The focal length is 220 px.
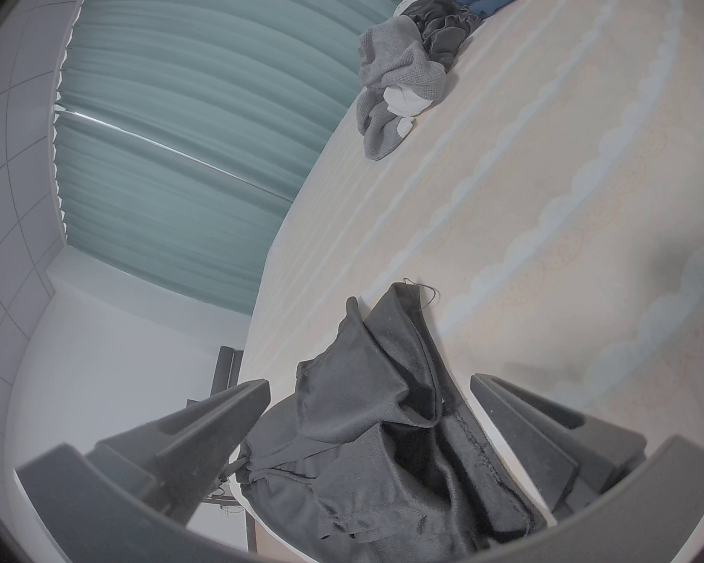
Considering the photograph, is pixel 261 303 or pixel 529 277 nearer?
pixel 529 277

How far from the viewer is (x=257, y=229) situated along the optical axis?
174.8cm

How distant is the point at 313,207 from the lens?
67.1 centimetres

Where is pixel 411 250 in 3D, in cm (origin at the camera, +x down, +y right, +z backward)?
(-2.7, 5.2, -18.9)

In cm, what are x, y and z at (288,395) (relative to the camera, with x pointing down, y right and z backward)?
(18.3, -10.3, -32.8)

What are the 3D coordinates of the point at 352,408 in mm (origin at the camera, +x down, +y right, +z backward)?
(99, -1, -160)

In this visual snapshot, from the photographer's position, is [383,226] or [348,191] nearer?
[383,226]

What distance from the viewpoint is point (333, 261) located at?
1.118 ft

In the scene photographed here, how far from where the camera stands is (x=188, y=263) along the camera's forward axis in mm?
1896

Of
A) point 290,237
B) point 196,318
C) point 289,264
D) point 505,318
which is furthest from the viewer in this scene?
point 196,318

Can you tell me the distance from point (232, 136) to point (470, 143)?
1606 mm

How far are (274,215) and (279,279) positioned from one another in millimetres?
1135

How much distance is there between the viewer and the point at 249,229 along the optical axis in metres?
1.73

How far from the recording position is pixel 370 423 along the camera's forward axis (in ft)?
0.41

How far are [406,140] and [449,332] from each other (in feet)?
0.85

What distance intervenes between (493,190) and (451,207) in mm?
38

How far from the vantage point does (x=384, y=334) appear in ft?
0.52

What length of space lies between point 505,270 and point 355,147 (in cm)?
50.5

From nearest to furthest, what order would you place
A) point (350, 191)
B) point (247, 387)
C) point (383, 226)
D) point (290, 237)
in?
1. point (247, 387)
2. point (383, 226)
3. point (350, 191)
4. point (290, 237)

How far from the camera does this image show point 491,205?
0.13m

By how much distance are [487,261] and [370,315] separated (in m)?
0.10

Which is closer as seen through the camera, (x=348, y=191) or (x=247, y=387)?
(x=247, y=387)

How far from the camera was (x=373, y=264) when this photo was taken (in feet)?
0.77
